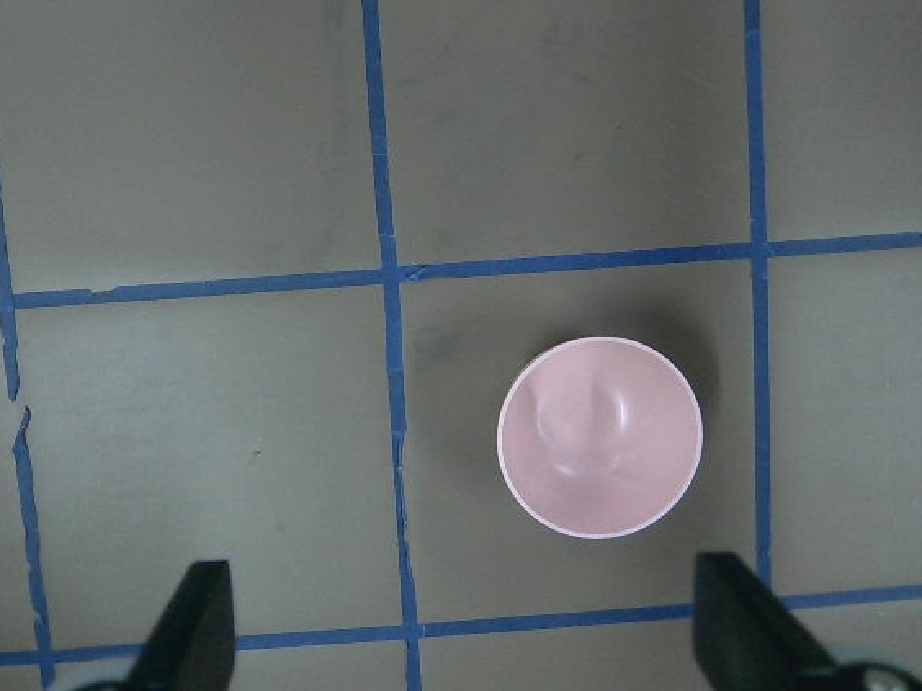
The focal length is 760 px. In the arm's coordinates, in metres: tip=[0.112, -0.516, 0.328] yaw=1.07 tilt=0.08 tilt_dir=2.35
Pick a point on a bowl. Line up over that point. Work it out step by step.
Bowl: pixel (599, 436)
Spot straight below the gripper: (414, 377)
Gap right in the image ≈ 0.116 m
Gap up in the image ≈ -0.040 m
Image right, in the arm's axes = (cos(yaw), sin(yaw)) = (cos(1.07), sin(1.07)) = (0.480, 0.877)
Image up, in the arm's axes = (-sin(yaw), cos(yaw)) = (-0.877, 0.480)
Move = gap right × image right + gap up × image up = 0.116 × (0.480, 0.877) + (-0.040) × (-0.877, 0.480) = (0.091, 0.083) m
Goal = tip + move = (0.112, -0.516) + (0.091, 0.083) = (0.203, -0.433) m
Length of the move = √(0.091² + 0.083²) = 0.123 m
Lined up already (within 0.02 m)? 0.123 ≥ 0.02, so no
